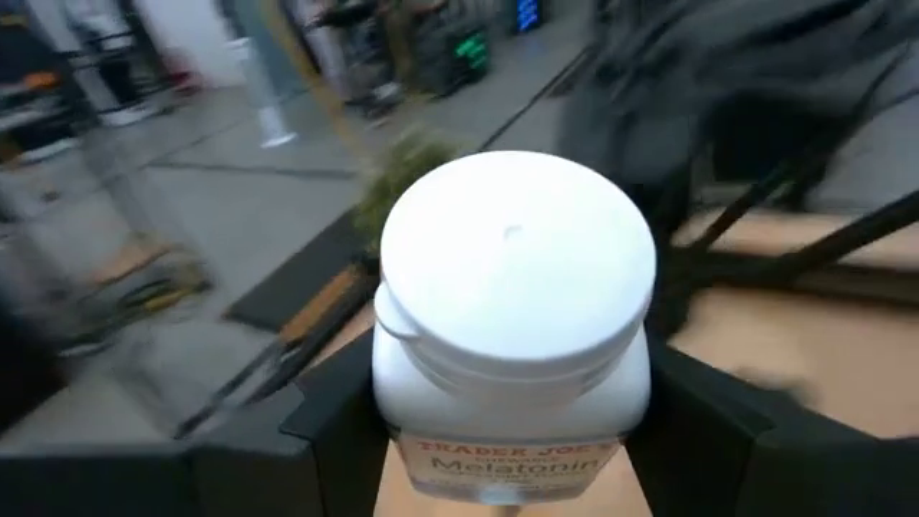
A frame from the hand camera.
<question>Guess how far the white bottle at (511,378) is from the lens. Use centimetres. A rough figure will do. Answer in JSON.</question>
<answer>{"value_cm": 6}</answer>
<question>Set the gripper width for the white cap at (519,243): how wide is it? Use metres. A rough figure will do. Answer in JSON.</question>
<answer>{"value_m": 0.04}</answer>
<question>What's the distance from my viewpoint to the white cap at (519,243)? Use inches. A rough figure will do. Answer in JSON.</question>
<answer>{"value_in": 3}</answer>
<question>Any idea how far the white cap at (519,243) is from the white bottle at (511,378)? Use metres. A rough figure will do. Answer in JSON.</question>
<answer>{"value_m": 0.02}</answer>
